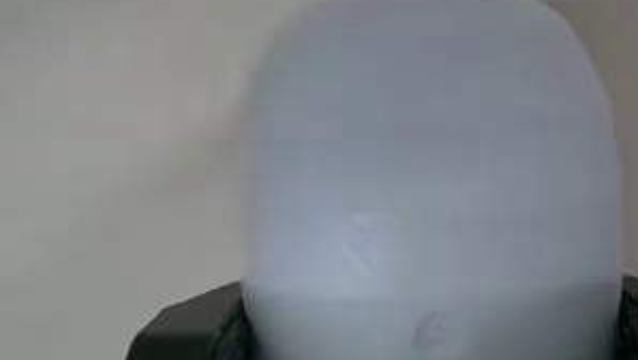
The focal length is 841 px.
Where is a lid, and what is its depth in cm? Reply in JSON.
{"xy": [431, 210], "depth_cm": 7.8}
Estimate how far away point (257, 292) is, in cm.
8.6
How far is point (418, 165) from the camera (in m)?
0.078
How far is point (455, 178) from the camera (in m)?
0.078
